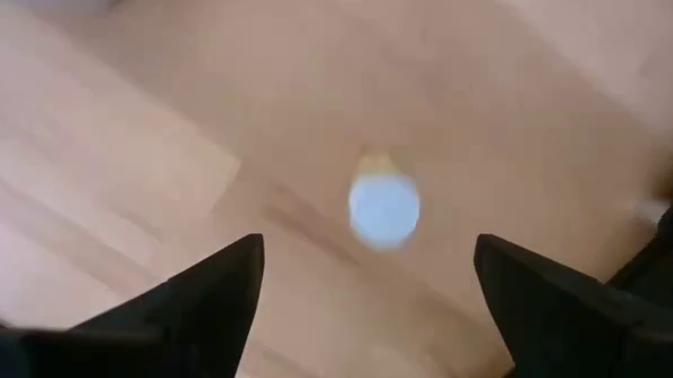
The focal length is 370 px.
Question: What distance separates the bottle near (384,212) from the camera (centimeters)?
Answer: 13.7 cm

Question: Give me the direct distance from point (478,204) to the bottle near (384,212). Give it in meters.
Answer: 0.088 m

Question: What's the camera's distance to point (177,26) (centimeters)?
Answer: 18.4 cm

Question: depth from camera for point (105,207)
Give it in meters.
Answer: 0.214 m

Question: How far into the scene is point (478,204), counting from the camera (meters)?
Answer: 0.201 m

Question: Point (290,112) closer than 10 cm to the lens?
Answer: no

